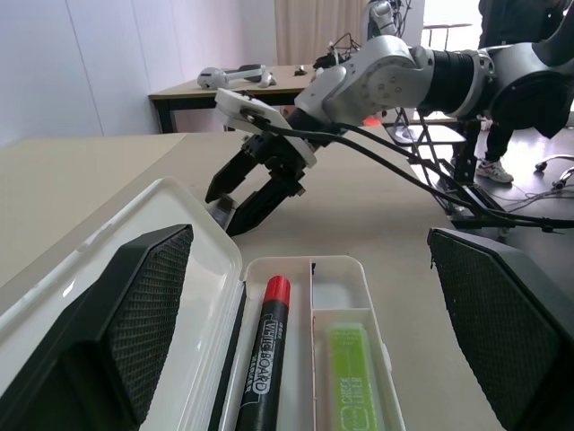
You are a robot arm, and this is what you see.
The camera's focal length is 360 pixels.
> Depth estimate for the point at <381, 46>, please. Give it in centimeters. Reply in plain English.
30.1cm or so.
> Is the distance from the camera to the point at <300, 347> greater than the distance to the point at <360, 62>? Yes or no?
No.
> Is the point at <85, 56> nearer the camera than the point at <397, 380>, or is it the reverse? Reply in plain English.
the point at <397, 380>
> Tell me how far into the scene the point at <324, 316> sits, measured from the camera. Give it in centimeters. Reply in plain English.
The depth is 21.1cm.
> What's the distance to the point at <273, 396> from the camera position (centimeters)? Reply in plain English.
About 16.4cm.
